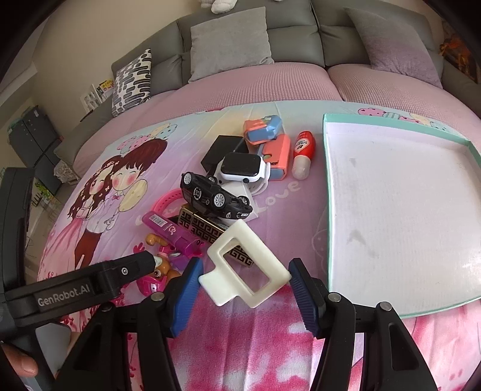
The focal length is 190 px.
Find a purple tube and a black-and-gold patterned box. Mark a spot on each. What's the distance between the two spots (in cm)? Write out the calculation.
Purple tube: pixel (171, 230), depth ≈ 16.0 cm
Black-and-gold patterned box: pixel (204, 230), depth ≈ 15.6 cm
Gap across the image ≈ 3.3 cm
Depth gap = 16.0 − 15.6 = 0.4 cm
Straight-line distance = √(gap across the image² + depth gap²) = √(3.3² + 0.4²) = 3.3 cm
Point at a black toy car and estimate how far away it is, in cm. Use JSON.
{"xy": [215, 198], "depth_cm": 13.9}
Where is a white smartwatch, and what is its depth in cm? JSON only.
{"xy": [242, 165], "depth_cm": 17.1}
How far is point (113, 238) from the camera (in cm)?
21.9
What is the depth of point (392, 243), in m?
0.122
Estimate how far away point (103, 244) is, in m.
0.219
